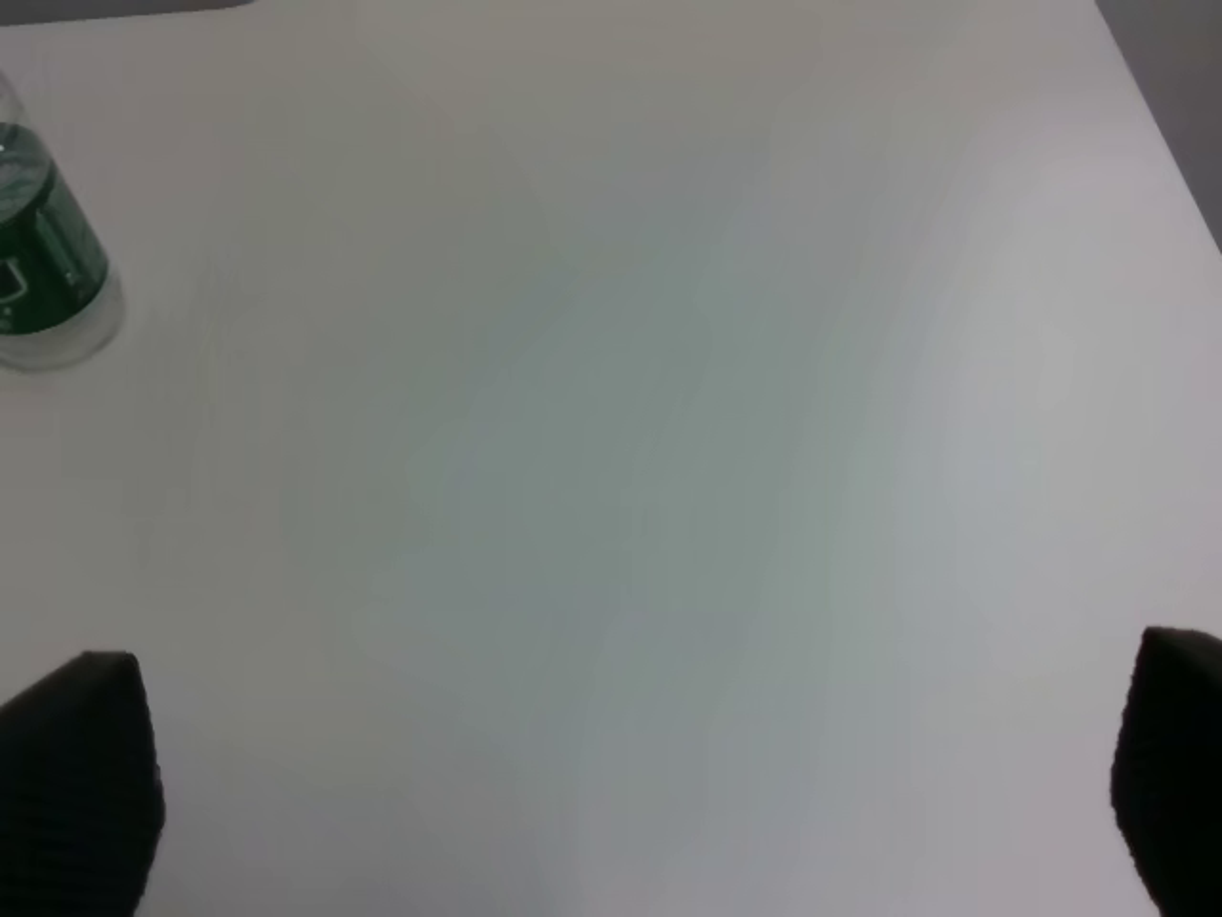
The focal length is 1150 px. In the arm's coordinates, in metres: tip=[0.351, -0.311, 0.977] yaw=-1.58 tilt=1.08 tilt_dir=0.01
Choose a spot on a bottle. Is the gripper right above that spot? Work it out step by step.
Bottle: pixel (62, 297)
Going straight down, the gripper lands: below the image
Gap right in the image ≈ -0.180 m
Gap up in the image ≈ 0.222 m
Image right, in the arm's axes = (cos(yaw), sin(yaw)) = (cos(-1.58), sin(-1.58)) = (-0.009, -1.000)
Image up, in the arm's axes = (-sin(yaw), cos(yaw)) = (1.000, -0.009)
Move = gap right · image right + gap up · image up = -0.180 · (-0.009, -1.000) + 0.222 · (1.000, -0.009) = (0.224, 0.178) m
New position = tip + move = (0.351, -0.311) + (0.224, 0.178) = (0.575, -0.133) m
Length of the move = √(0.224² + 0.178²) = 0.286 m
Lined up (within 0.02 m)? 0.286 ≥ 0.02, so no
